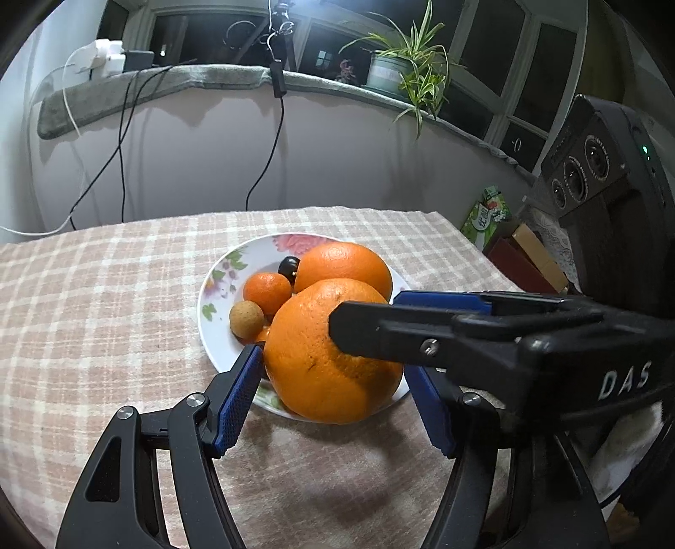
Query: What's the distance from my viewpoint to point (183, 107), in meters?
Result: Close to 0.29 m.
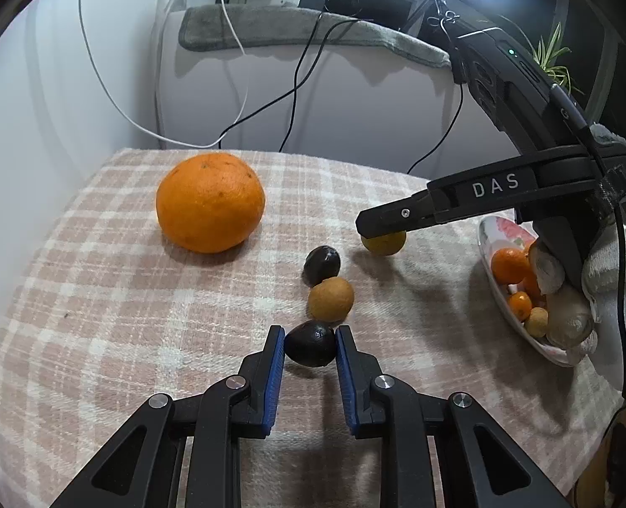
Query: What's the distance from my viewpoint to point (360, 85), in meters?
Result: Close to 0.35 m.
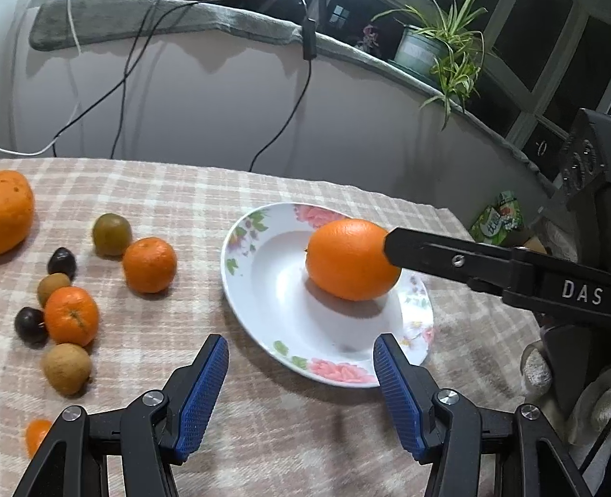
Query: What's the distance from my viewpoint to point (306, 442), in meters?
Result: Close to 0.15 m.
